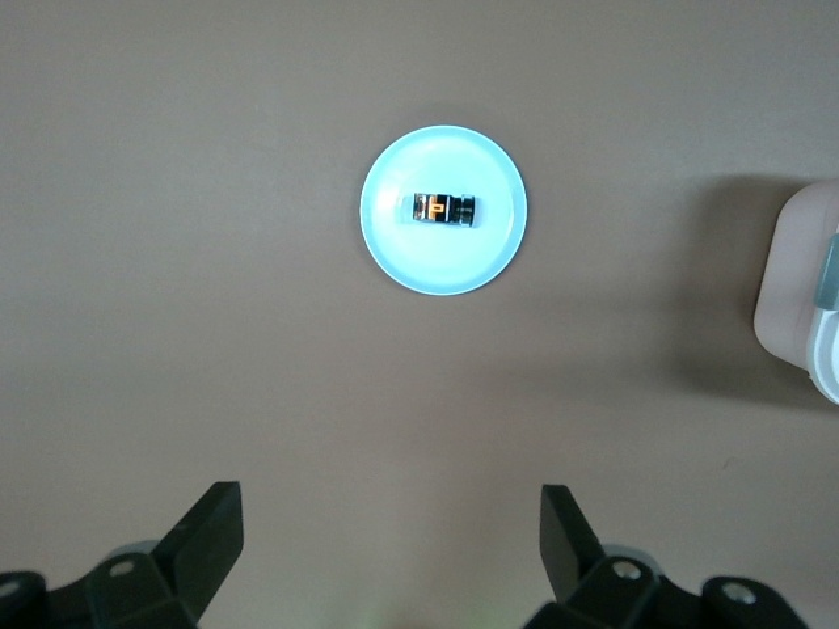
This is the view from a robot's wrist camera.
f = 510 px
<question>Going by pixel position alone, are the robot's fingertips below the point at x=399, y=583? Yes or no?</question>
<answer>No</answer>
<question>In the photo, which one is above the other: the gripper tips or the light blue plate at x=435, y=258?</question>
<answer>The light blue plate at x=435, y=258</answer>
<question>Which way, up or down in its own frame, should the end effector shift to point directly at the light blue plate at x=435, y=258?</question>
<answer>Up</answer>
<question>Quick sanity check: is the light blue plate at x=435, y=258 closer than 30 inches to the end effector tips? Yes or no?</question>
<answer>Yes</answer>
